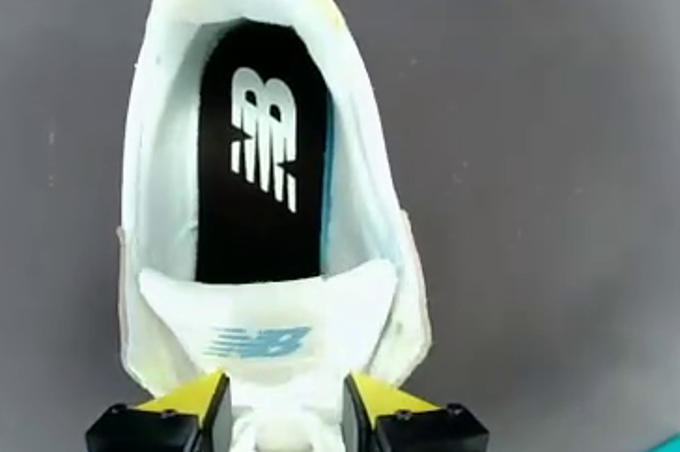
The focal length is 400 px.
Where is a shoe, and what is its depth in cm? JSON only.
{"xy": [251, 225], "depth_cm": 17.1}
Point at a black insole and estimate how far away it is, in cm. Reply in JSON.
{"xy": [264, 94], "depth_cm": 15.6}
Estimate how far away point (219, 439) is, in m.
0.093
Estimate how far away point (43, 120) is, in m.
0.199
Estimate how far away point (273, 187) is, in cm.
16.5
